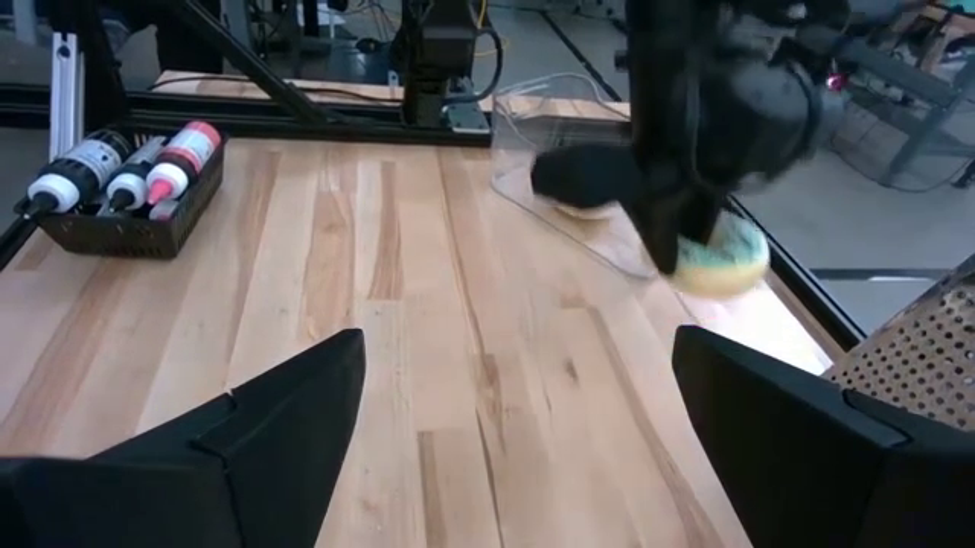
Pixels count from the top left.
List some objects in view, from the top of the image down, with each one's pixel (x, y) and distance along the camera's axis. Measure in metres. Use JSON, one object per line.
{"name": "red marker", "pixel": [180, 163], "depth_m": 0.425}
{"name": "black plastic tray", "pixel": [124, 236], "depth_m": 0.402}
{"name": "beige perforated basket", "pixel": [920, 361], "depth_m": 0.288}

